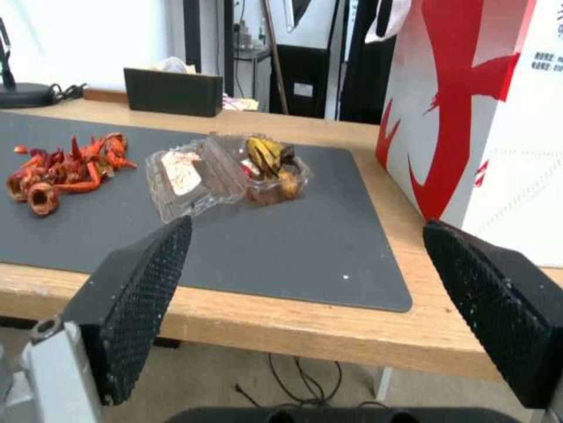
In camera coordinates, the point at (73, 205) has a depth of 13in.
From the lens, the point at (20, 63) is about 33in away.
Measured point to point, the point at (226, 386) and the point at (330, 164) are 33in apart.
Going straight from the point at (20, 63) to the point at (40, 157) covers 26in.
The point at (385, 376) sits 43in from the camera.
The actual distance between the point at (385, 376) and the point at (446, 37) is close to 40in.
